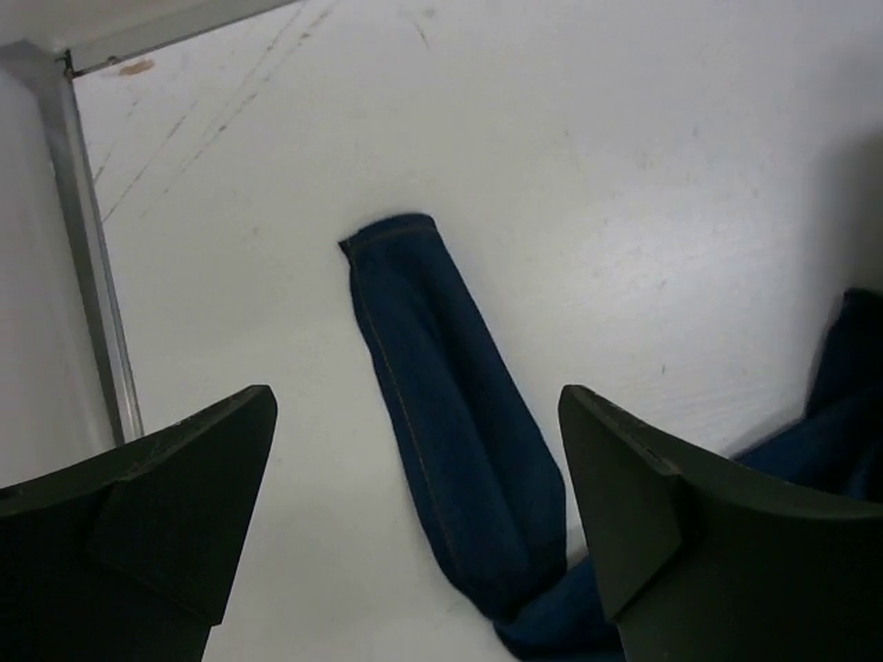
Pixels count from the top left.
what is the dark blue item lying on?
The dark blue item is lying on a scuffed white surface.
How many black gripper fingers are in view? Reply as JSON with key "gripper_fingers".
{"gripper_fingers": 2}
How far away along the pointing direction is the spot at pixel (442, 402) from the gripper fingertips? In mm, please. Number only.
127
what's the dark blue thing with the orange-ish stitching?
a piece of clothing or stitched fabric
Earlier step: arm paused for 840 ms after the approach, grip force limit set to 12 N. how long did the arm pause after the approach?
The arm paused for 840 ms after the approach.
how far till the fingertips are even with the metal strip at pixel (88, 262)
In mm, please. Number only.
245
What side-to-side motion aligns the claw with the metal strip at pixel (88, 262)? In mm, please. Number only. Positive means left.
277
